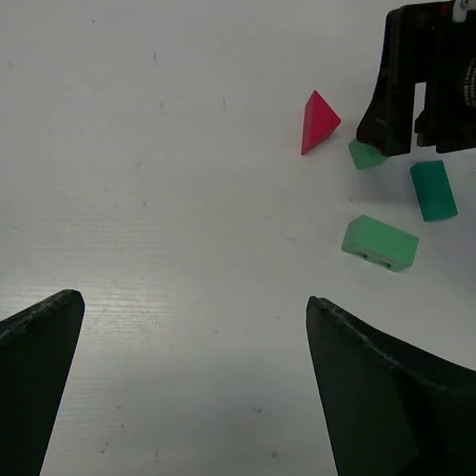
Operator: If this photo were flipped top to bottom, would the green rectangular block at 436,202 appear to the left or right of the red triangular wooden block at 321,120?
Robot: right
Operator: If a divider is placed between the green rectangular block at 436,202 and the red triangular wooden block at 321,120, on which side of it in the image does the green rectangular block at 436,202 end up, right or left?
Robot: right
